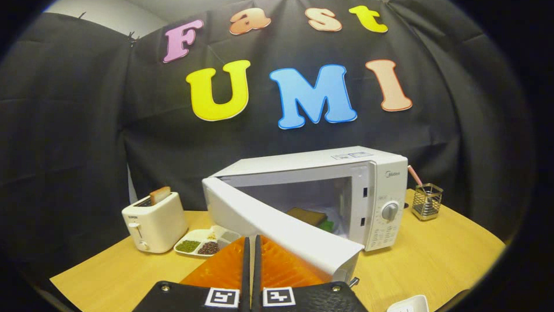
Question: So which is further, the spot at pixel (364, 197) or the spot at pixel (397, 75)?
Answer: spot at pixel (397, 75)

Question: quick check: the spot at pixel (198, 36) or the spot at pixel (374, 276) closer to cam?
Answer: spot at pixel (374, 276)

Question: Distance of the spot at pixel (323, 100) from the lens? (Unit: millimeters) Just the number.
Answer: 769

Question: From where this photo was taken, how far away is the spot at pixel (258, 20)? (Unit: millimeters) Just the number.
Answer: 772

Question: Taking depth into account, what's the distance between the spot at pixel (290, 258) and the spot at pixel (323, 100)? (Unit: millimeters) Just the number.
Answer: 770

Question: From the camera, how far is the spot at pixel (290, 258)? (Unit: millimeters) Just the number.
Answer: 107

